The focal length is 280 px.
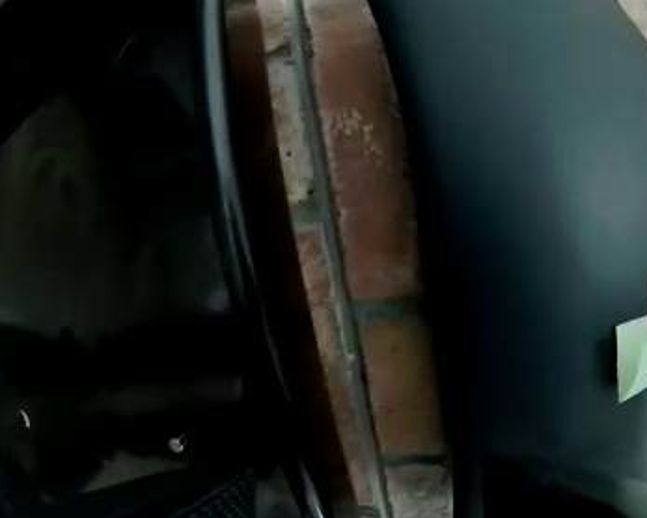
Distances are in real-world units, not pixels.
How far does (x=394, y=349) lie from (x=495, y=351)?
0.069 m

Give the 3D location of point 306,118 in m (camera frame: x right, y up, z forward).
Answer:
(-0.012, 0.090, 0.180)

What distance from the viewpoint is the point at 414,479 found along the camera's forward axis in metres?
0.161

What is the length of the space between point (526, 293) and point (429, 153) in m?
0.075

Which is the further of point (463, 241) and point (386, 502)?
point (386, 502)

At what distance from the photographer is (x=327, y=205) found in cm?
17.7

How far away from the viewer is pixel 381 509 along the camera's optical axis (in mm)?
170

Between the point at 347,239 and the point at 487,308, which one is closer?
the point at 487,308

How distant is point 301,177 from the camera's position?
18.1cm

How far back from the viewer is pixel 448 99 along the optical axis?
4.19 inches

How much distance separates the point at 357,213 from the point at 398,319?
69 millimetres

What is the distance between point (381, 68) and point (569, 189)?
13.2cm

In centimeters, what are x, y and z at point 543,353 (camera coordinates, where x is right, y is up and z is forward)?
(9.6, -3.8, 9.5)

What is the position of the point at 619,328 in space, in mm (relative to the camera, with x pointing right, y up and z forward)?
(133, -25, 83)

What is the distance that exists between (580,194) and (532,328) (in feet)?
0.205

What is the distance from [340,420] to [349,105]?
0.209 meters

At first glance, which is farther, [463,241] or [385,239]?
[385,239]

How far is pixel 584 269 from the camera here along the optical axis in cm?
9.0

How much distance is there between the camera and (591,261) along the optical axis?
0.089m

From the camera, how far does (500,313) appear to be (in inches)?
4.08

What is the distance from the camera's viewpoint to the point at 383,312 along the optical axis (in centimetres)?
16.7
